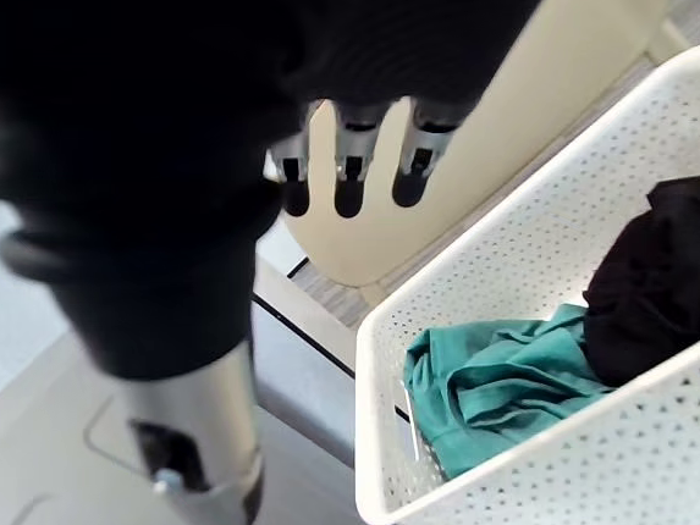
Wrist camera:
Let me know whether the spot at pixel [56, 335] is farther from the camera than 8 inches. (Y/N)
Y

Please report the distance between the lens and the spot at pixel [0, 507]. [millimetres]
262 millimetres

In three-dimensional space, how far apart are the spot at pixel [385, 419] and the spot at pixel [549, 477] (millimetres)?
135 millimetres

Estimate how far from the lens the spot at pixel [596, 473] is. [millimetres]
175 millimetres

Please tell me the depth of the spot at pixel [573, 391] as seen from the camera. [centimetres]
25.6 centimetres

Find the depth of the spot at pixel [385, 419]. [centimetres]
29.6 centimetres

